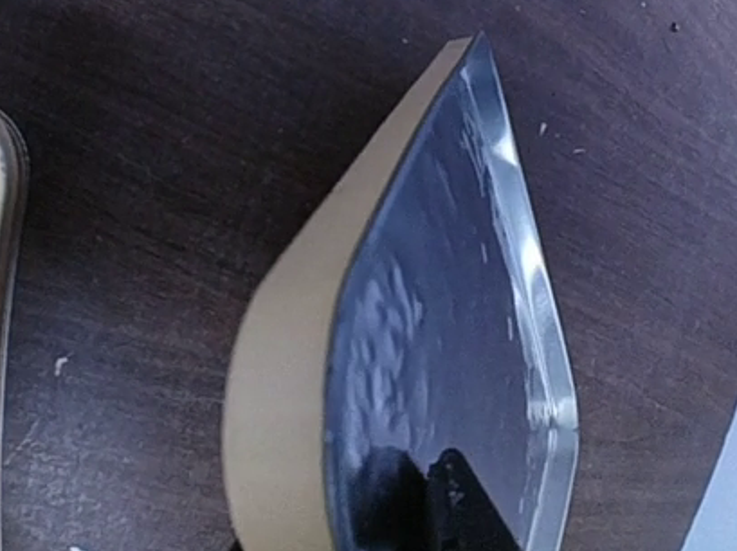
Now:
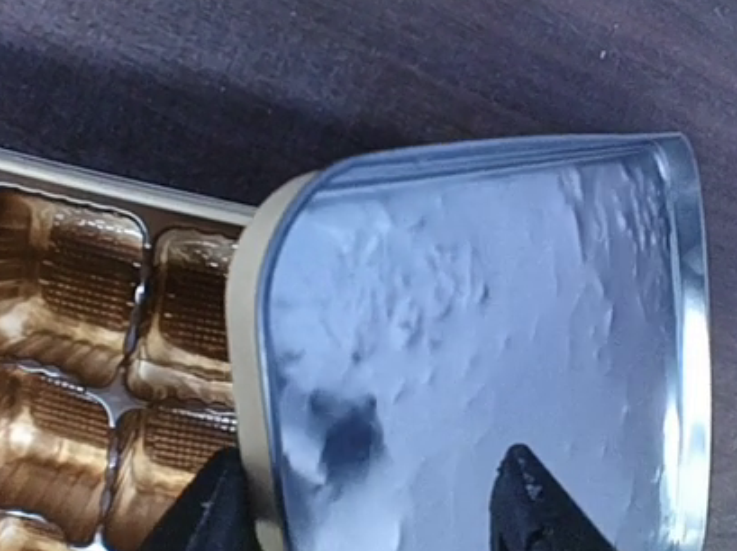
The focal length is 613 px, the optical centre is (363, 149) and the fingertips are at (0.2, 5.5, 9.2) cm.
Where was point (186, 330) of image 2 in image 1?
out of view
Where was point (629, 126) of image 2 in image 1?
[369, 26]
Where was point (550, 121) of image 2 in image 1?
[279, 14]
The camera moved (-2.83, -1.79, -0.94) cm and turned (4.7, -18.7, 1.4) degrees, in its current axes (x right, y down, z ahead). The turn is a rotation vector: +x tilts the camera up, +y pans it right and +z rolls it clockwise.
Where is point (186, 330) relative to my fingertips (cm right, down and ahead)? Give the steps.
In image 1: out of view, so can't triangulate
Depth by eye ≈ 17.1 cm
Right of the camera ≈ -5.3 cm
Down from the camera ≈ 5.4 cm
From the fingertips = (right, down, depth) − fingertips = (-5.3, 5.4, 17.1) − (0.2, 5.5, 9.2) = (-5.5, -0.1, 7.9) cm
Would closing now pinch that exact spot? no
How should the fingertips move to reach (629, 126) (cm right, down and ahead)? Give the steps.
In image 1: (369, 26)
Lens distortion: too large to triangulate
Depth by eye ≈ 20.6 cm
Right of the camera ≈ 9.6 cm
Down from the camera ≈ -0.8 cm
From the fingertips = (right, down, depth) − fingertips = (9.6, -0.8, 20.6) − (0.2, 5.5, 9.2) = (9.4, -6.3, 11.4) cm
Would closing now pinch that exact spot? no
